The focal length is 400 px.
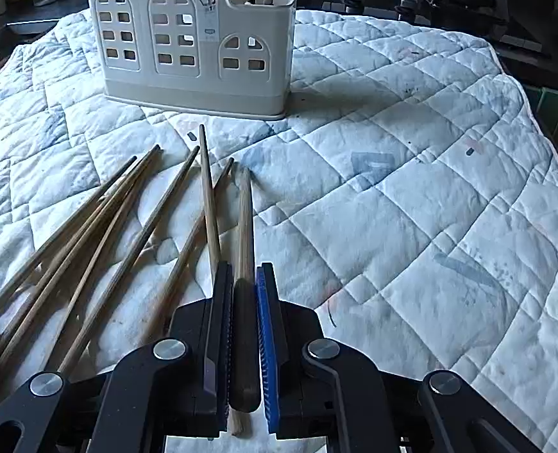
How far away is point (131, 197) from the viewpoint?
0.892 ft

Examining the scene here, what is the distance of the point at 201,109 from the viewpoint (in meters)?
0.357

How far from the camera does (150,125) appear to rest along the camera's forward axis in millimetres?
341

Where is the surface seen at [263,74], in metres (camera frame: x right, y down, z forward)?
(-0.012, -0.131, 0.324)

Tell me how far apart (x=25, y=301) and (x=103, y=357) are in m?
0.065

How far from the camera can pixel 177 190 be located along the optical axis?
0.928 feet

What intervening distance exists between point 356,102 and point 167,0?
210 millimetres

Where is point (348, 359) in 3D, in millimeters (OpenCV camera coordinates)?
(14, 27, 77)

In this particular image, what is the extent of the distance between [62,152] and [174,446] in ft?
0.866

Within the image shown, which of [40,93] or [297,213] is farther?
[40,93]

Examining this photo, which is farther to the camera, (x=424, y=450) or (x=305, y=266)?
(x=305, y=266)

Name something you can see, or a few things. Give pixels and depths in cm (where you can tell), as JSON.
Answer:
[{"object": "darker chopstick", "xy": [244, 252]}, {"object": "white utensil holder", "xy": [192, 41], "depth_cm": 30.8}]

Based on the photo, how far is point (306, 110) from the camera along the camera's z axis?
1.209 feet

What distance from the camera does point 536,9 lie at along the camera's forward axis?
2.916ft

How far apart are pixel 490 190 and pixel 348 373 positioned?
290mm

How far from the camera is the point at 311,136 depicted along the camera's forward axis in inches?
13.48

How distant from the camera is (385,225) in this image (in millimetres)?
273

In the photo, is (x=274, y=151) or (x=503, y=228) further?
(x=274, y=151)
